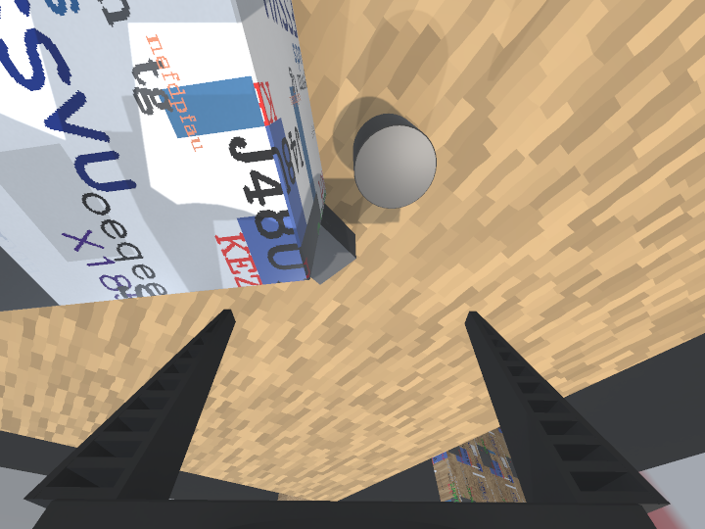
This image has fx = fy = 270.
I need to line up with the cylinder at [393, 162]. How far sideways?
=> Close to 0.7 in to the right.
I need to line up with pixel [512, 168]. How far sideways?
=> Close to 3.7 in to the right.
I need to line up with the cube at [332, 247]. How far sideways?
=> Close to 0.4 in to the left.
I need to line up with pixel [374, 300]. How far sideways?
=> Close to 0.7 in to the right.
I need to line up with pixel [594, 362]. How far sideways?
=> Close to 9.2 in to the right.
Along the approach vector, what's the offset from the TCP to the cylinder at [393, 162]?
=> 1.7 in ahead.
